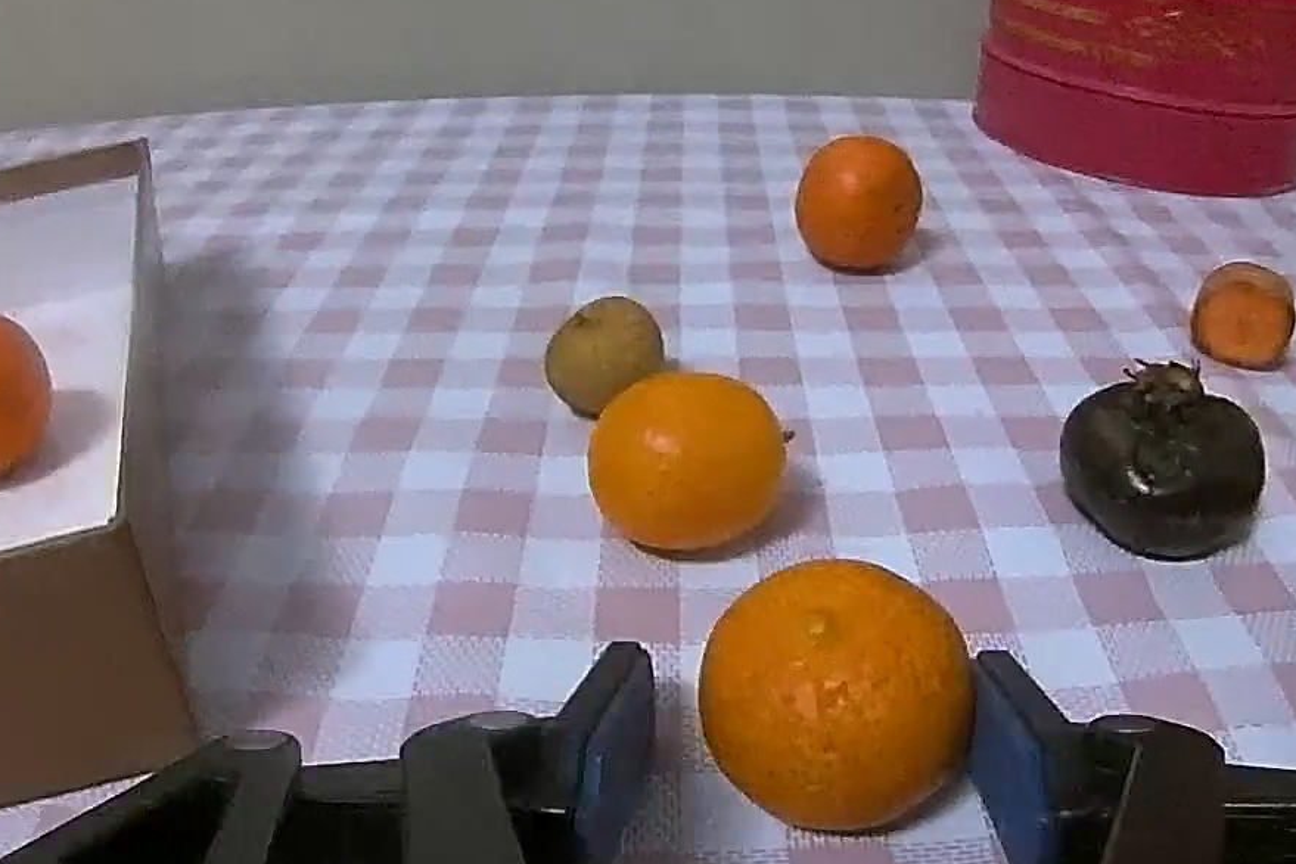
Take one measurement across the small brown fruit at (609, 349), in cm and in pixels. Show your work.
Real size ≈ 2.7 cm
Endpoints: (550, 387), (656, 320)
Size in pixels = √((656 - 550)² + (387 - 320)²) = 125 px
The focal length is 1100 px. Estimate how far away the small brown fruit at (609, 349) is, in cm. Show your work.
Distance from the camera = focal length × real size / size in pixels = 1100 × 2.7 / 125 = 23.8 cm
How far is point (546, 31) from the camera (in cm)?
49.9
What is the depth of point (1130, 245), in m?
0.352
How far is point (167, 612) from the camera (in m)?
0.149
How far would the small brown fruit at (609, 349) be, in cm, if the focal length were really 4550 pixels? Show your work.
Distance from the camera = focal length × real size / size in pixels = 4550 × 2.7 / 125 = 98.3 cm
